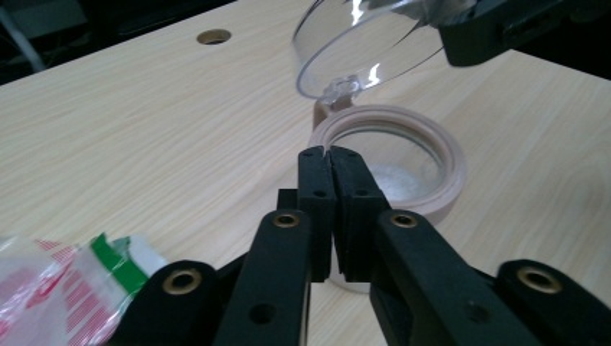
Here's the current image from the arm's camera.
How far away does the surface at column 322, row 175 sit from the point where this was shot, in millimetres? 94
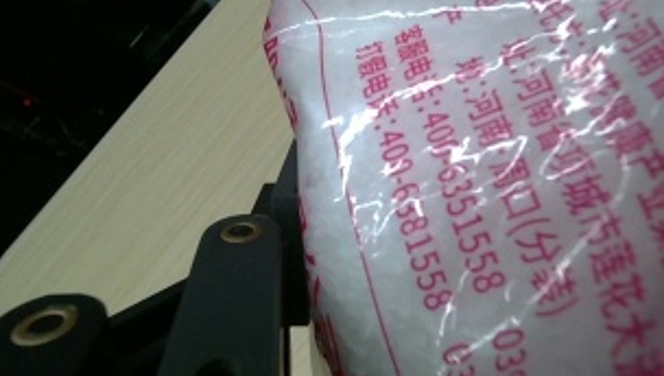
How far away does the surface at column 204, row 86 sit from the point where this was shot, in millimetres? 400
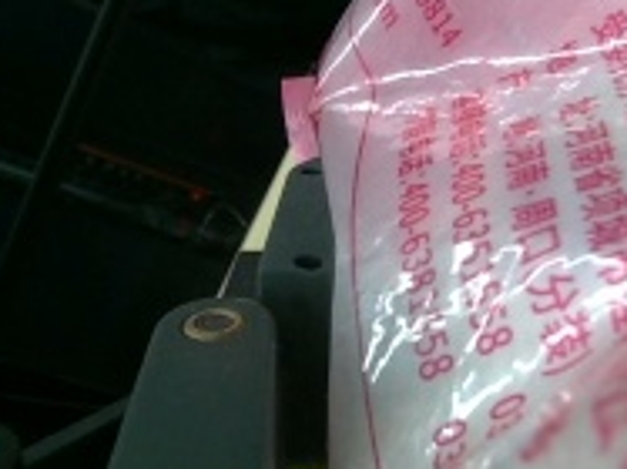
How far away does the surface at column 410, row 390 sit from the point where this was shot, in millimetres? 77
